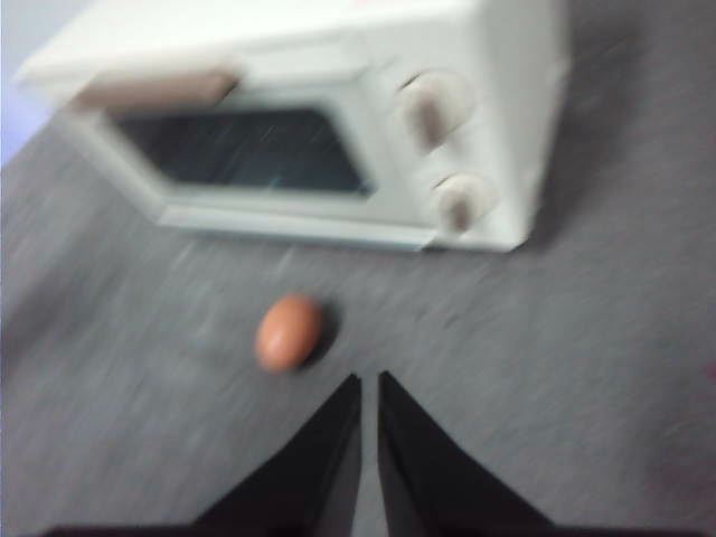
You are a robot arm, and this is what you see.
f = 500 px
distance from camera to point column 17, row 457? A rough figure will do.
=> 420 mm
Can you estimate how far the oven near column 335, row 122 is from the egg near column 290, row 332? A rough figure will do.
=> 148 mm
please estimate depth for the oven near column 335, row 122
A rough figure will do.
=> 314 mm
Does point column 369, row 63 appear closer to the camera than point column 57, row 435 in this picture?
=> yep
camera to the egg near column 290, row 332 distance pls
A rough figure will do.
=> 359 mm
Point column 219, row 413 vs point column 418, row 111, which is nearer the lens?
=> point column 418, row 111
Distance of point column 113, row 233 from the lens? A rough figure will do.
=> 574 mm
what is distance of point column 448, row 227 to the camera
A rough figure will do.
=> 356 mm
